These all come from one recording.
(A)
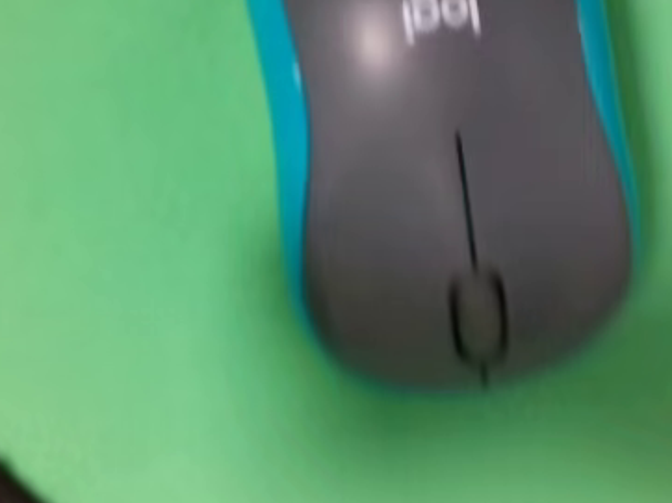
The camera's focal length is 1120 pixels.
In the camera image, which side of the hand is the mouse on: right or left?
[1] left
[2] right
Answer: [2]
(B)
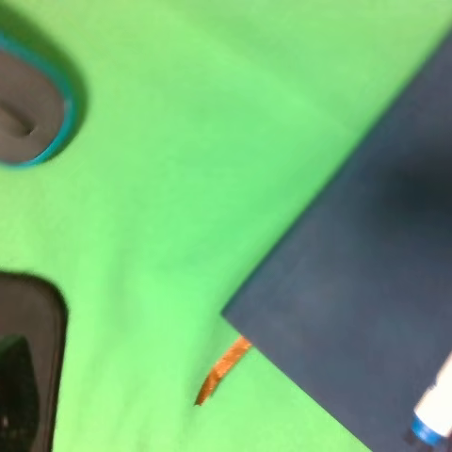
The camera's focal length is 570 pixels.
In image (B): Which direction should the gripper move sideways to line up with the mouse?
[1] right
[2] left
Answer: [2]
